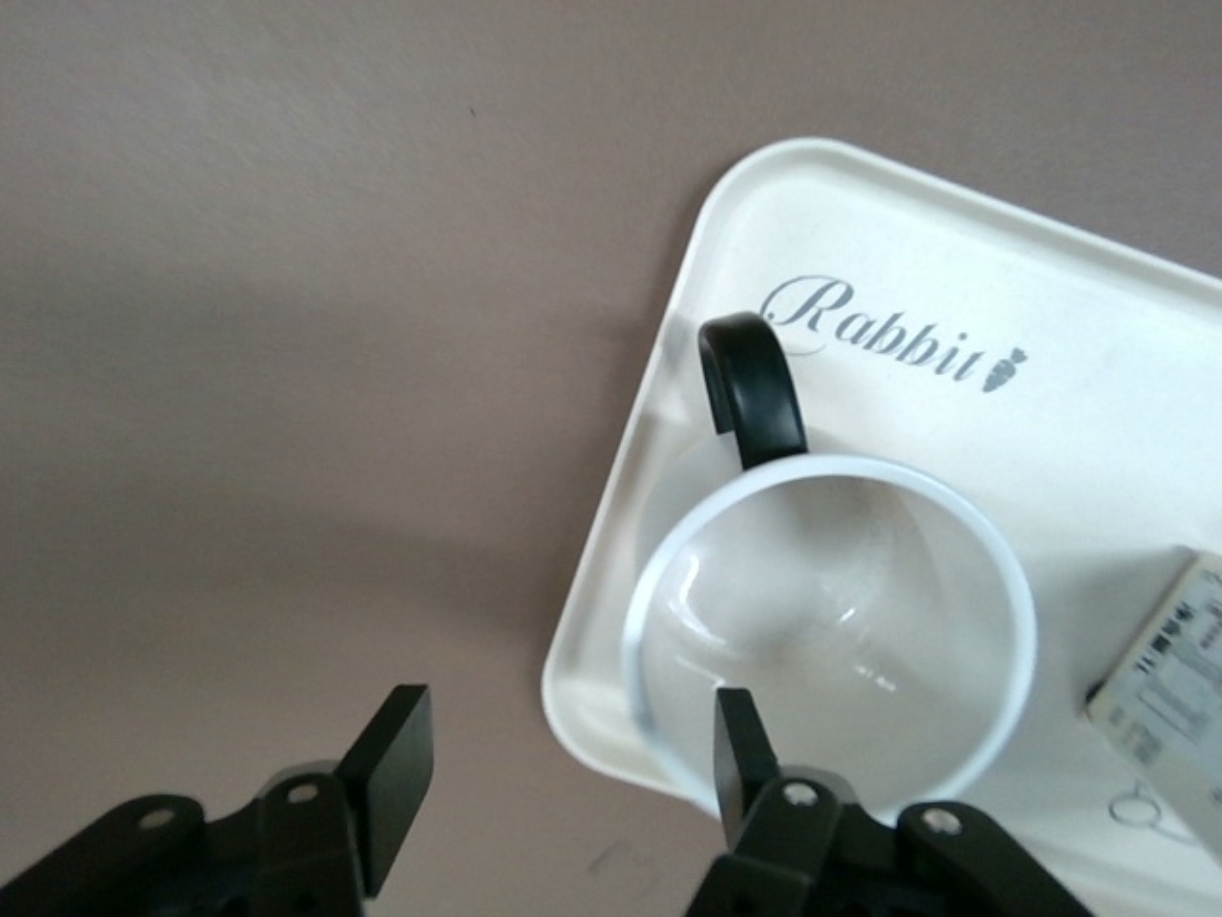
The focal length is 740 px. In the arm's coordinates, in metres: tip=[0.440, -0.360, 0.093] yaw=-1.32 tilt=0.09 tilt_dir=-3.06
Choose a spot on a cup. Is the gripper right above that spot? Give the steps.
Cup: pixel (825, 581)
Spot straight below the gripper: (591, 600)
Gap right in the picture ≈ 0.081 m
Gap up in the picture ≈ 0.005 m
Picture right, in the arm's axes = (cos(yaw), sin(yaw)) = (cos(-1.32), sin(-1.32)) = (0.248, -0.969)
Picture up, in the arm's axes = (-sin(yaw), cos(yaw)) = (0.969, 0.248)
Move = gap right × picture right + gap up × picture up = 0.081 × (0.248, -0.969) + 0.005 × (0.969, 0.248) = (0.025, -0.077) m
Goal = tip + move = (0.440, -0.360) + (0.025, -0.077) = (0.465, -0.437) m
Length of the move = √(0.025² + (-0.077)²) = 0.081 m
Lined up (within 0.02 m)? 0.081 ≥ 0.02, so no
